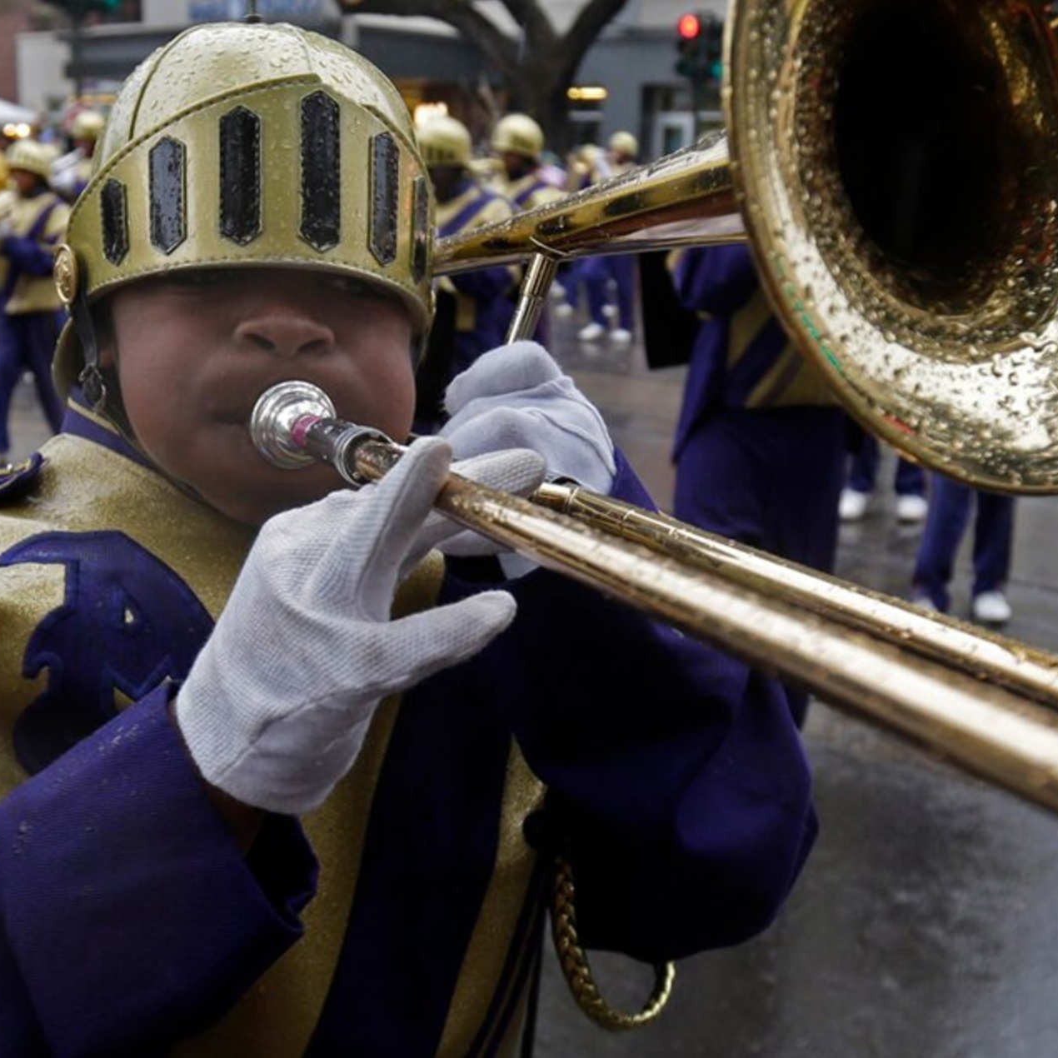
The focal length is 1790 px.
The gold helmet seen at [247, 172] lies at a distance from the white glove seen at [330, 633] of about 0.34 m.
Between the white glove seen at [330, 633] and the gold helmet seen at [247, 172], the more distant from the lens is the gold helmet.
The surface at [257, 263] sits 1.11 m from the camera.
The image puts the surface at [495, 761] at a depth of 1.23 m.
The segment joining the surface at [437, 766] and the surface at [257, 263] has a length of 0.35 m.
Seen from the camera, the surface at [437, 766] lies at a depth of 1.20 m.
